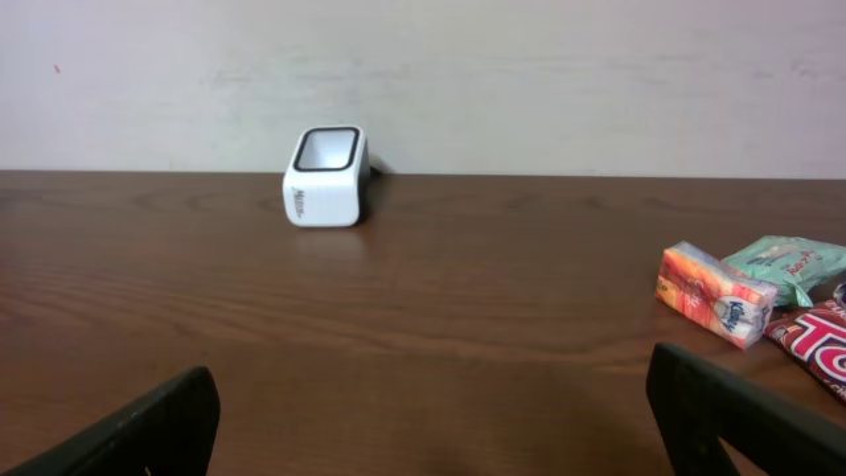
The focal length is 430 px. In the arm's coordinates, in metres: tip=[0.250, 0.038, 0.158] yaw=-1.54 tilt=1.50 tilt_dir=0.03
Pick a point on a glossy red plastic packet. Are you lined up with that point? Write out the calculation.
Glossy red plastic packet: pixel (809, 332)
Where the gripper would land if lowered straight down: below the image
Offset right in the image ~ 0.262 m
Offset up in the image ~ 0.160 m
Image right, in the arm's axes = (cos(yaw), sin(yaw)) = (cos(-1.54), sin(-1.54)) = (0.031, -1.000)
Image up, in the arm's axes = (-sin(yaw), cos(yaw)) = (1.000, 0.031)
Move = offset right * image right + offset up * image up = 0.262 * (0.031, -1.000) + 0.160 * (1.000, 0.031) = (0.168, -0.257) m
New position = tip + move = (0.250, 0.038) + (0.168, -0.257) = (0.418, -0.219) m
Length of the move = sqrt(0.168**2 + (-0.257)**2) = 0.307 m
Lined up (within 0.02 m)? 0.307 >= 0.02, so no
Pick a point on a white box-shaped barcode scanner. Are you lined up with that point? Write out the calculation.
White box-shaped barcode scanner: pixel (324, 183)
Where the gripper would land if lowered straight down: below the image
Offset right in the image ~ -0.109 m
Offset up in the image ~ 0.366 m
Image right, in the arm's axes = (cos(yaw), sin(yaw)) = (cos(-1.54), sin(-1.54)) = (0.031, -1.000)
Image up, in the arm's axes = (-sin(yaw), cos(yaw)) = (1.000, 0.031)
Move = offset right * image right + offset up * image up = -0.109 * (0.031, -1.000) + 0.366 * (1.000, 0.031) = (0.363, 0.120) m
New position = tip + move = (0.250, 0.038) + (0.363, 0.120) = (0.613, 0.158) m
Length of the move = sqrt(0.363**2 + 0.120**2) = 0.382 m
Lined up (within 0.02 m)? 0.382 >= 0.02, so no
